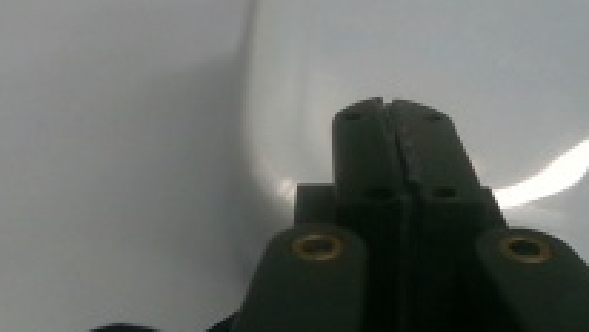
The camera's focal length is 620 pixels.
Input: depth of pixel x=430, y=193
No need to be exact. Use a full sentence.
Output: Looking through the camera, pixel x=430, y=193 is about 0.08 m away.
Input: If I'm looking through this camera, how far away is pixel x=138, y=267? No need to be exact. Use a full sentence.
Output: From the viewpoint of this photo, pixel x=138, y=267 is 0.18 m away.
Input: Give me the depth of pixel x=444, y=316. No need to be exact. Use a full sentence.
Output: Pixel x=444, y=316 sits 0.08 m from the camera.
Input: Find the real distance, not the image one, between pixel x=444, y=316 and pixel x=138, y=267. No need to be exact. Use a full sentence.
Output: From pixel x=444, y=316 to pixel x=138, y=267 it is 0.11 m.
Input: I wonder if pixel x=496, y=253 is further away from the camera than pixel x=187, y=284. (Y/N)
Output: N
Input: Now find how far pixel x=496, y=253 is from pixel x=187, y=284. No need to be exact. Use a full sentence.
Output: The segment joining pixel x=187, y=284 and pixel x=496, y=253 has a length of 0.12 m.
Input: Based on this photo, what's the distance between pixel x=21, y=176 and pixel x=430, y=193? No need to be exact. Use a full sentence.
Output: From pixel x=21, y=176 to pixel x=430, y=193 it is 0.14 m.
